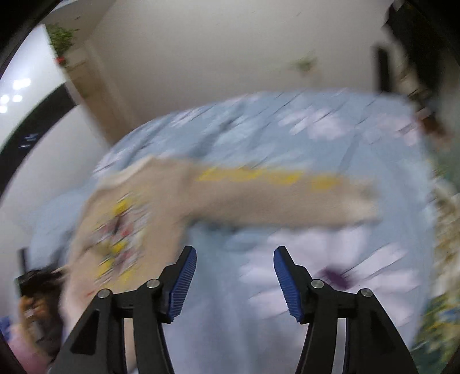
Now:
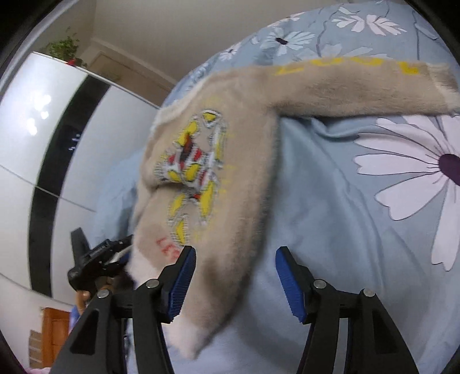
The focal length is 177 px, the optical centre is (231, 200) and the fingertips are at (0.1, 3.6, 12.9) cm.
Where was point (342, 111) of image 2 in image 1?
[248, 221]
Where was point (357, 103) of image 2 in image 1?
[264, 216]
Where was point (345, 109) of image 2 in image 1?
[251, 220]
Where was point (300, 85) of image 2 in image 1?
[214, 197]
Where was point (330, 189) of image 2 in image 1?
[214, 290]
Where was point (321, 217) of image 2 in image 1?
[204, 308]
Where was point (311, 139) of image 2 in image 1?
[210, 248]
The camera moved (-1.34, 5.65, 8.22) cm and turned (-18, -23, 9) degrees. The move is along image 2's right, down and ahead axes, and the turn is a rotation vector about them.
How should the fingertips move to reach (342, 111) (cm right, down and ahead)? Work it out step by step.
In image 1: (248, 221)
Lens distortion: too large to triangulate
Depth ≈ 16.7 cm
Right of the camera ≈ 13.8 cm
Down from the camera ≈ -11.1 cm
From the fingertips = (right, down, depth) - fingertips = (13.8, -11.1, 16.7) - (0.1, 3.6, 12.9) = (13.7, -14.7, 3.8) cm
Between the fingers? no
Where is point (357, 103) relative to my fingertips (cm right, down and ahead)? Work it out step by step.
In image 1: (264, 216)
Lens distortion: too large to triangulate
Depth ≈ 15.0 cm
Right of the camera ≈ 15.5 cm
Down from the camera ≈ -11.9 cm
From the fingertips = (right, down, depth) - fingertips = (15.5, -11.9, 15.0) - (0.1, 3.6, 12.9) = (15.4, -15.5, 2.1) cm
Between the fingers? no
